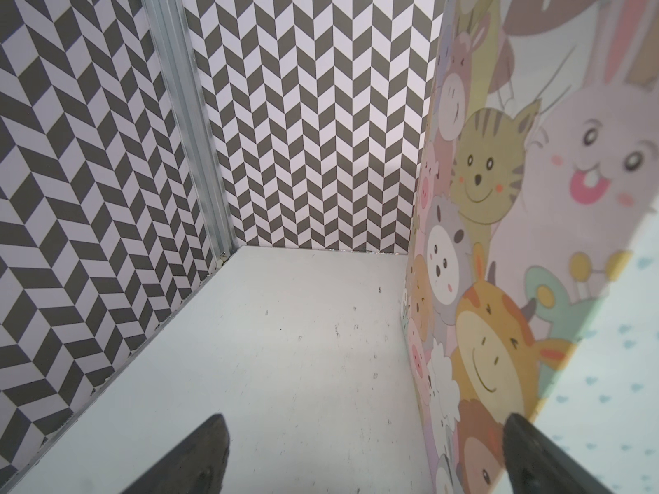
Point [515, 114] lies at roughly 9 cm from the camera.
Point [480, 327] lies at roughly 11 cm from the camera.
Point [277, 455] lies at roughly 20 cm from the camera.
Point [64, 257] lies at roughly 30 cm from the camera.
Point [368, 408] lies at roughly 23 cm from the camera.
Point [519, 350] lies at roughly 9 cm from the camera.
